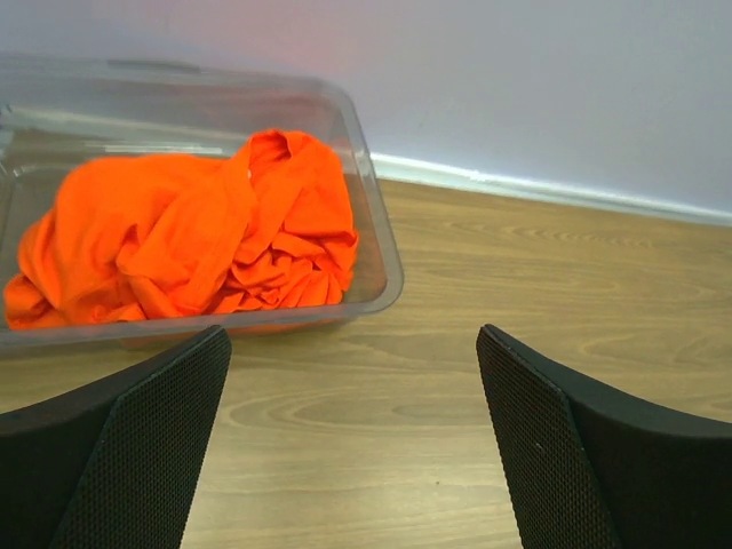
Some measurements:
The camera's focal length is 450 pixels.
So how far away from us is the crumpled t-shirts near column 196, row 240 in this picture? 15.4 inches
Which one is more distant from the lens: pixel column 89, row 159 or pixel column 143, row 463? pixel column 89, row 159
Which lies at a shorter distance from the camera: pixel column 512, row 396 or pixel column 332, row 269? pixel column 512, row 396
